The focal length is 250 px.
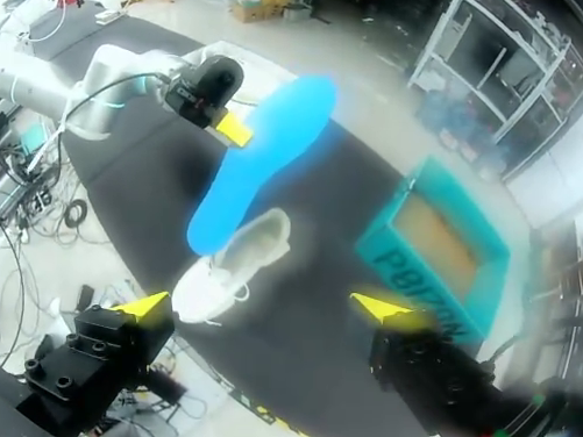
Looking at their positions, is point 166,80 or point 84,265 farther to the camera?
point 84,265

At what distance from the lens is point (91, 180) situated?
0.50 metres

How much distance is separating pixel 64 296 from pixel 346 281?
1.51 m

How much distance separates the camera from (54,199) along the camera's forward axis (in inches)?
43.55

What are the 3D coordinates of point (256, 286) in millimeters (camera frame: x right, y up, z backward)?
(-71, -142, -496)

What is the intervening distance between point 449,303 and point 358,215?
1.034 ft

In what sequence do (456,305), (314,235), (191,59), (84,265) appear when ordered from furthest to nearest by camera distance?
(84,265)
(191,59)
(314,235)
(456,305)

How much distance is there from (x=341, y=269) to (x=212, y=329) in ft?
1.01

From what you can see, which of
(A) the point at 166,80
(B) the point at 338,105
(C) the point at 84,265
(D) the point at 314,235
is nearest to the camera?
(A) the point at 166,80

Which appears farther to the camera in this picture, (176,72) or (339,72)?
(339,72)

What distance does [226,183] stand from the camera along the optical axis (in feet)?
0.89

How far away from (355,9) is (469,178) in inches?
154.46

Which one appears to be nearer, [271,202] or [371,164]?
[271,202]

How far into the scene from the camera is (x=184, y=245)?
1.626 feet

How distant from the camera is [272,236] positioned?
0.47 meters

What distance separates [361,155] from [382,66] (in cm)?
259.2

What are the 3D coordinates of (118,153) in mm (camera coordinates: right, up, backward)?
(-478, 179, -543)

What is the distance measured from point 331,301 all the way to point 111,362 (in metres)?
0.50

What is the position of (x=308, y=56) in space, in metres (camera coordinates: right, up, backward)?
(0.235, 1.733, -2.228)

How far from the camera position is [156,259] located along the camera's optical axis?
46.9 cm

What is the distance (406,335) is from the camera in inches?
2.70

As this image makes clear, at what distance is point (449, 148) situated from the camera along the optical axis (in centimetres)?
198.0

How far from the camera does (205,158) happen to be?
58.7cm
